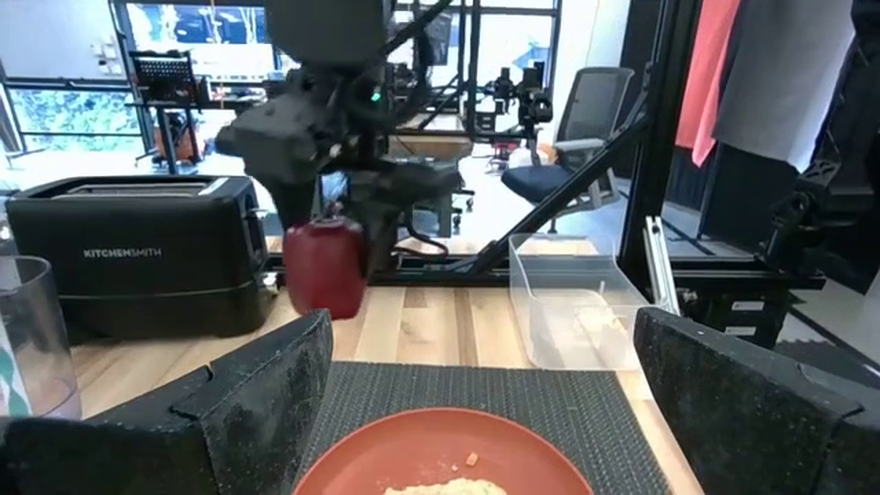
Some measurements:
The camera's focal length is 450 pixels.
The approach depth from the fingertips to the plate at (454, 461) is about 17 centimeters.
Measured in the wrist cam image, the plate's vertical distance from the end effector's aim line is 21 centimeters down.
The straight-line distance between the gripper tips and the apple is 24 centimeters.
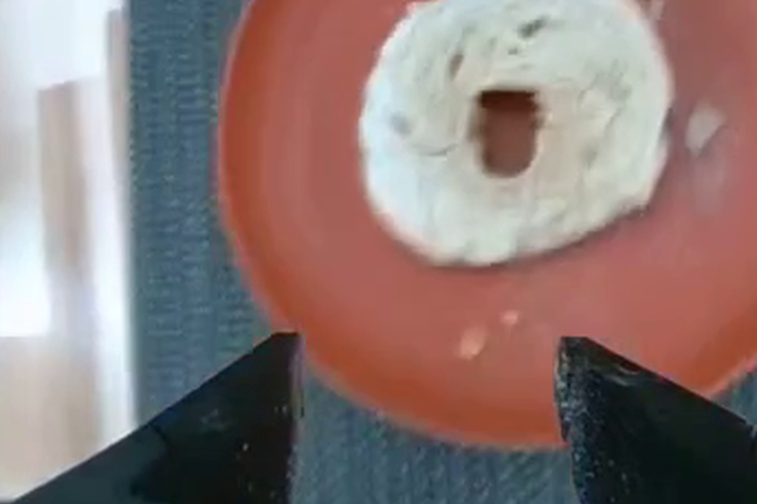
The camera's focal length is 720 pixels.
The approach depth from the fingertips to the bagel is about 13 centimeters.
